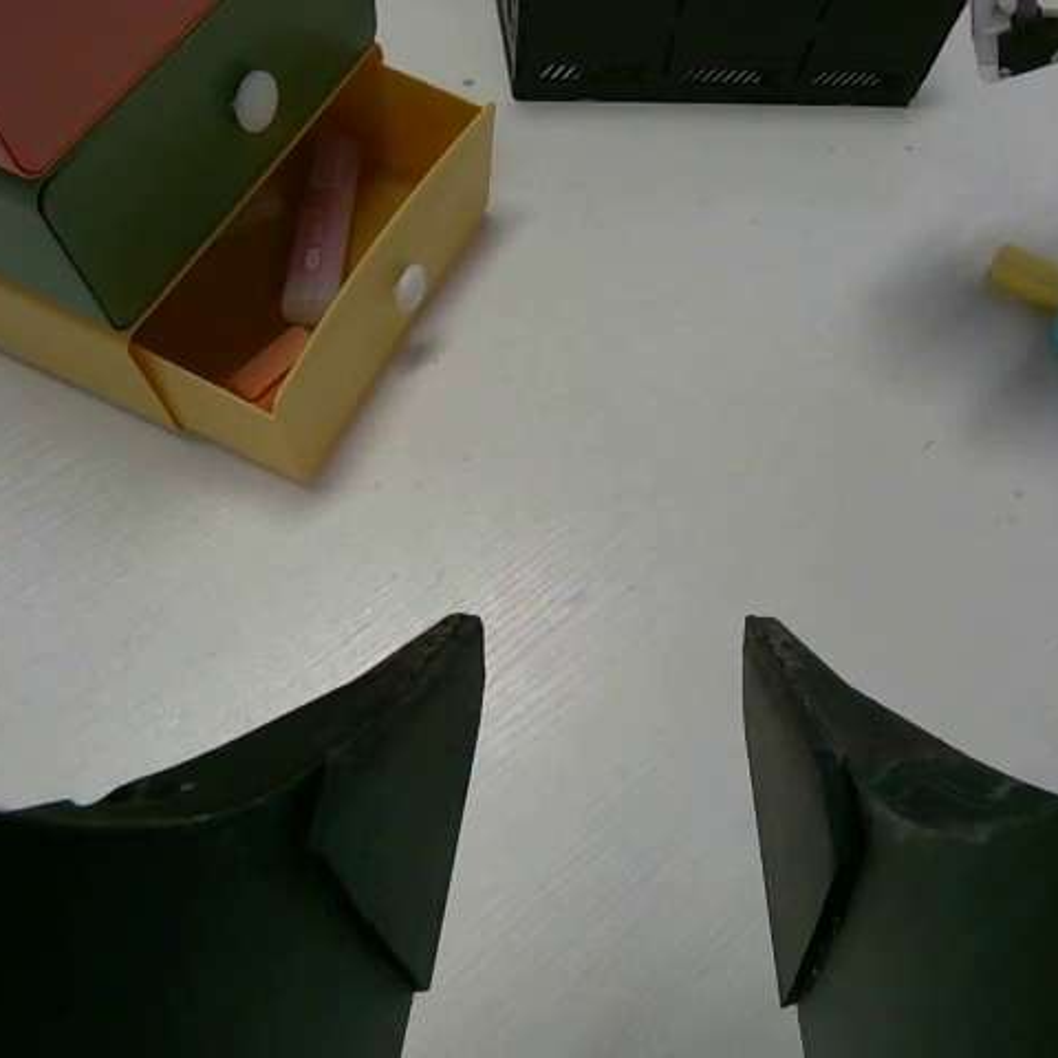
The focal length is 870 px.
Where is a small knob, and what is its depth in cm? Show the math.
Location: (256, 98)
Endpoints: (245, 131), (268, 74)
Apparent size = √((268 − 245)² + (131 − 74)²) = 61 px
Actual size ≈ 2.2 cm
Depth = focal length × actual size / apparent size = 870 × 2.2 / 61 = 31.4 cm
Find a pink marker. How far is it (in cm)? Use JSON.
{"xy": [327, 214], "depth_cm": 40.1}
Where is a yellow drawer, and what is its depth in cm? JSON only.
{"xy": [228, 331], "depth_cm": 39.2}
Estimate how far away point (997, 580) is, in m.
0.42
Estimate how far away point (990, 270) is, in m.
0.49
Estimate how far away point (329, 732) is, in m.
0.09
